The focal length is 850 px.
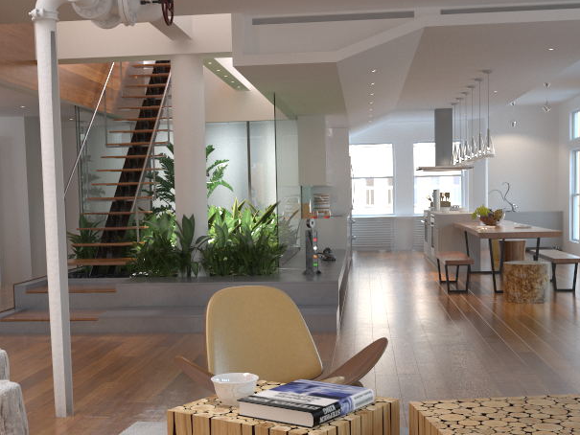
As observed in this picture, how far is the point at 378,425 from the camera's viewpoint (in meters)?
2.57

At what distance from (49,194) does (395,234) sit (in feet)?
42.8

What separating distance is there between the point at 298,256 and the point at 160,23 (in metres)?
4.18

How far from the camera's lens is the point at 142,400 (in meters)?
4.86

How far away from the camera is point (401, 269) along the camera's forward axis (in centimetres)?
1274

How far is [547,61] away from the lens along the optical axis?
9.33 meters

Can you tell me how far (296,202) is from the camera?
38.7ft

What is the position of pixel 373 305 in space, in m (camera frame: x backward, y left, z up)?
(-8.82, -0.87, -0.91)

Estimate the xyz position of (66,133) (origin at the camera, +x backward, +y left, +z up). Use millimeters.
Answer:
(-13204, 3460, 1295)

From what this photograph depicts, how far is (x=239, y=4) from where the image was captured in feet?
22.8

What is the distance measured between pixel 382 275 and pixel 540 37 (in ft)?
15.9

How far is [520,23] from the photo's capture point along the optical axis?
713cm

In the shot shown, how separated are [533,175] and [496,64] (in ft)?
24.0

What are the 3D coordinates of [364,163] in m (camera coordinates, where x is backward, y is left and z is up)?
(-17.24, -1.50, 1.08)

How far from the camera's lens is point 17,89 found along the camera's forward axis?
8.56 m

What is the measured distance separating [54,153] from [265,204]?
8.30 meters

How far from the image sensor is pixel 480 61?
9190mm

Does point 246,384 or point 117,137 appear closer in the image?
point 246,384

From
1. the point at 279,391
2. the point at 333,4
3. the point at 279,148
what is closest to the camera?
the point at 279,391

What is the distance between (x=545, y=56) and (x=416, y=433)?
714cm

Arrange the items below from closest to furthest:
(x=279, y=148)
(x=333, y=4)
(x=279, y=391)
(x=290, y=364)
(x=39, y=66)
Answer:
(x=279, y=391), (x=290, y=364), (x=39, y=66), (x=333, y=4), (x=279, y=148)

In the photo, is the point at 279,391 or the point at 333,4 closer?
the point at 279,391

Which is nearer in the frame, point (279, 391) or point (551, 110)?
point (279, 391)
